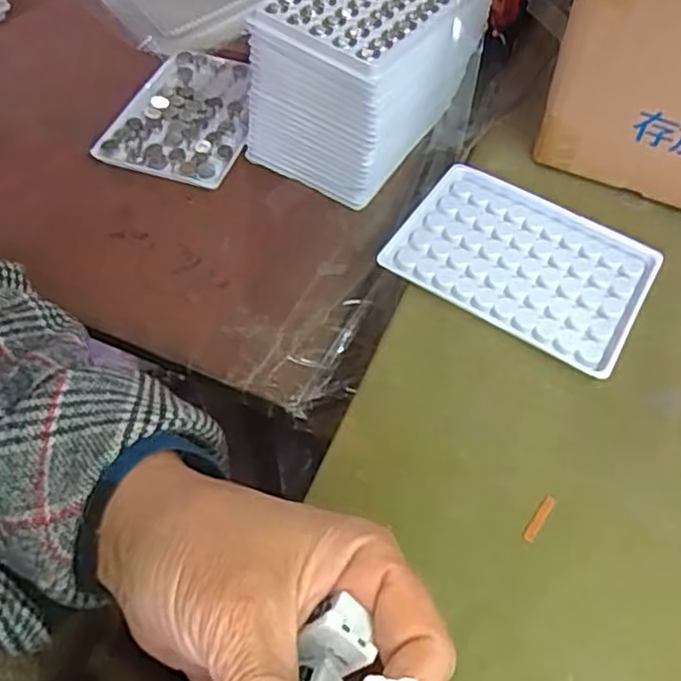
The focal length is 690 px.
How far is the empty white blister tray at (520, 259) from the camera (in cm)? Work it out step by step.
Edge pixels: (414, 209), (635, 320)
Physical size ≈ 13.4 cm
Apparent size = √((635 - 414)² + (320 - 209)²) = 247 px
Depth = focal length · physical size / apparent size = 690 · 13.4 / 247 = 37.4 cm
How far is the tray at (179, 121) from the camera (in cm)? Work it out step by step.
Edge pixels: (114, 119), (242, 151)
Physical size ≈ 9.5 cm
Apparent size = √((242 - 114)² + (151 - 119)²) = 132 px
Depth = focal length · physical size / apparent size = 690 · 9.5 / 132 = 49.7 cm
